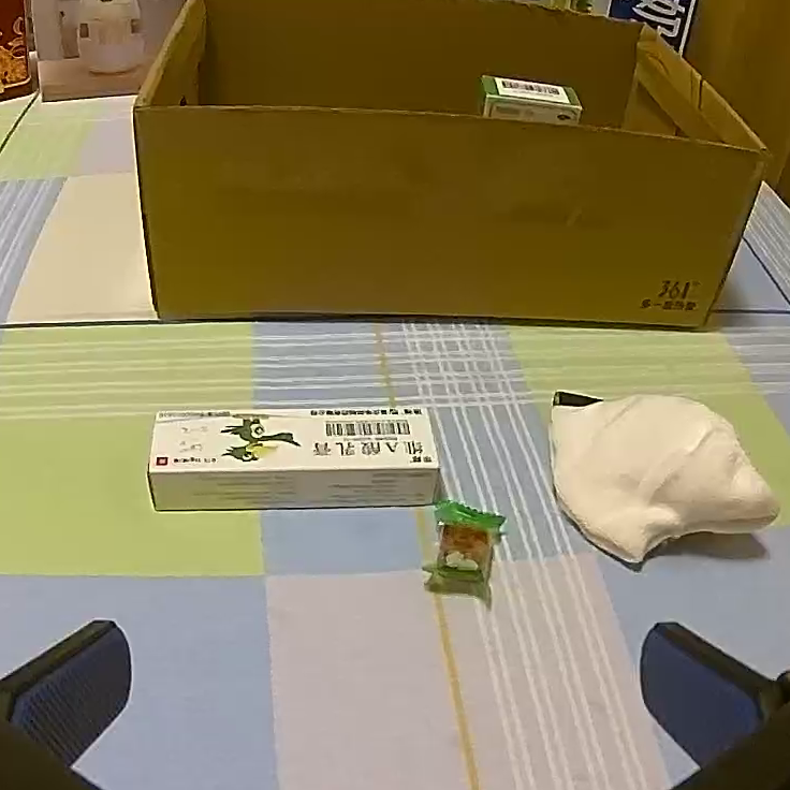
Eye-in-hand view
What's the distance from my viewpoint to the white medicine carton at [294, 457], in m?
approximately 0.338 m

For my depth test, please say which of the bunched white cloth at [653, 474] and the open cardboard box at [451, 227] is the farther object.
the open cardboard box

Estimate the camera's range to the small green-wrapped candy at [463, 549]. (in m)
approximately 0.329 m

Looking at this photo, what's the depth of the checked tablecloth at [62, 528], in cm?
approximately 33.1 cm

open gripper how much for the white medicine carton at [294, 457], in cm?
approximately 4.4 cm

